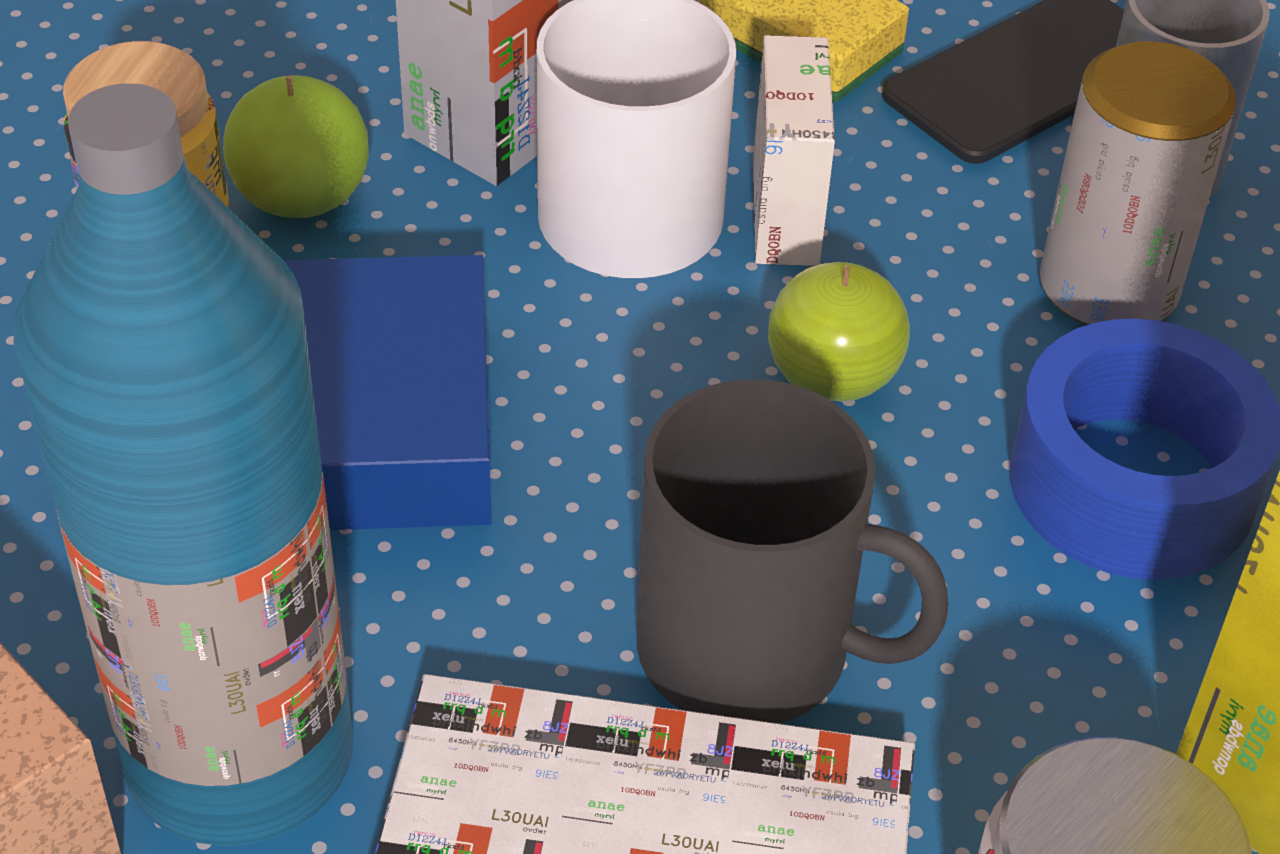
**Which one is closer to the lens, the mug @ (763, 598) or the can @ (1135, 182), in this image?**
The mug

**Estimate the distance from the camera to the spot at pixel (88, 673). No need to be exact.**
87 cm

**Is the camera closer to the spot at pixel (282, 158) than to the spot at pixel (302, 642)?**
Nope

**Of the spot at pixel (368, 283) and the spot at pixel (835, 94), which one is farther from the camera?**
The spot at pixel (835, 94)

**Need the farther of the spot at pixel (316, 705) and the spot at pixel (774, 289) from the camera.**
The spot at pixel (774, 289)

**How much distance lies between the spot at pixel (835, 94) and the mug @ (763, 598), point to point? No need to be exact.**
40 cm

